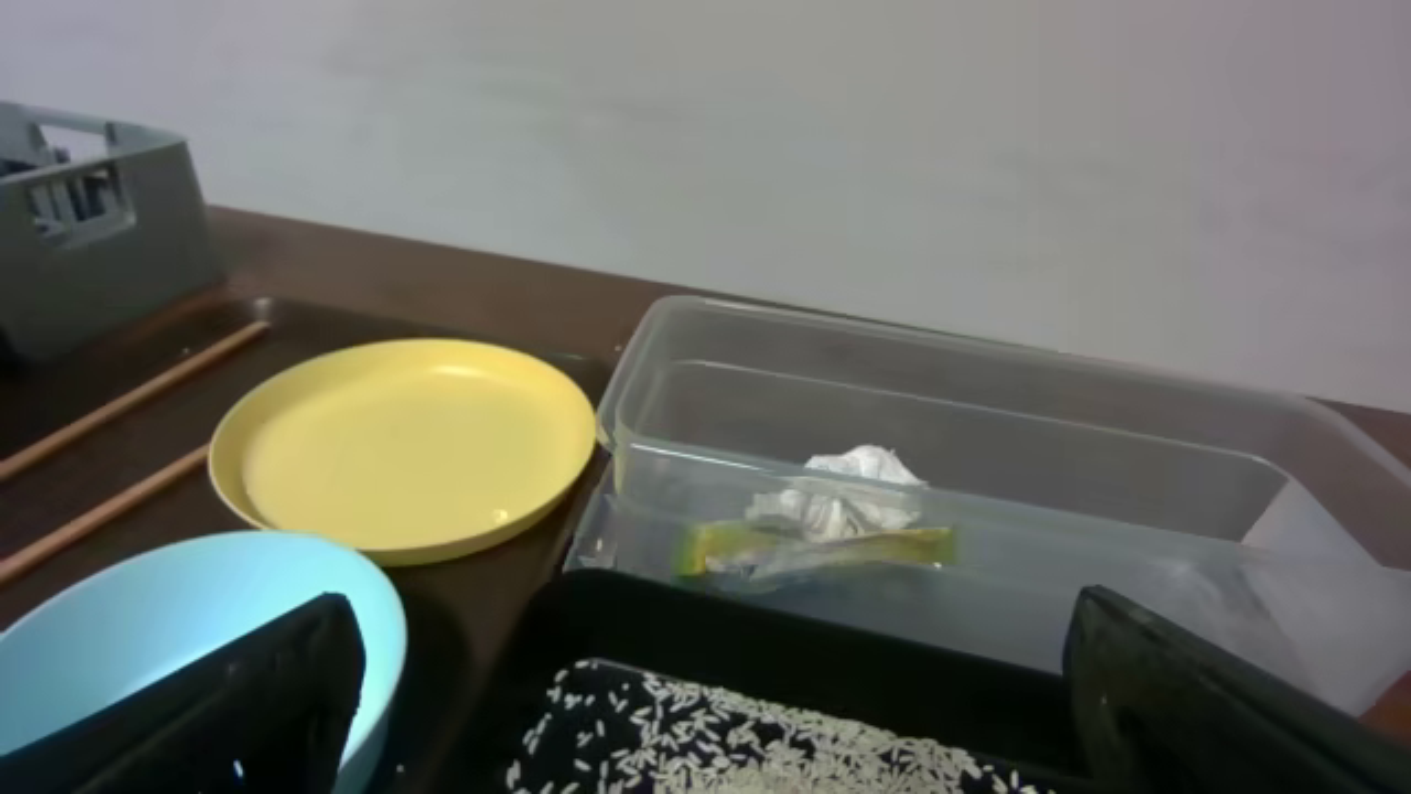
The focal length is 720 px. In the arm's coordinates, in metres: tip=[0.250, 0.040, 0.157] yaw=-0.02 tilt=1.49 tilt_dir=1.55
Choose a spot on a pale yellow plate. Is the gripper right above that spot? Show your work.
Pale yellow plate: at (404, 448)
Spot straight below the gripper: below the image
Offset right in the image: about -0.147 m
Offset up in the image: about 0.249 m
Image right, in the arm's axes = (cos(yaw), sin(yaw)) = (cos(-0.02), sin(-0.02)) = (1.000, -0.020)
Image up, in the arm's axes = (-sin(yaw), cos(yaw)) = (0.020, 1.000)
Move = offset right * image right + offset up * image up = -0.147 * (1.000, -0.020) + 0.249 * (0.020, 1.000) = (-0.142, 0.252) m
New position = tip + move = (0.250, 0.040) + (-0.142, 0.252) = (0.108, 0.292) m
Distance to move = sqrt((-0.142)^2 + 0.252^2) = 0.289 m
Lined up (within 0.02 m)? 0.289 >= 0.02, so no
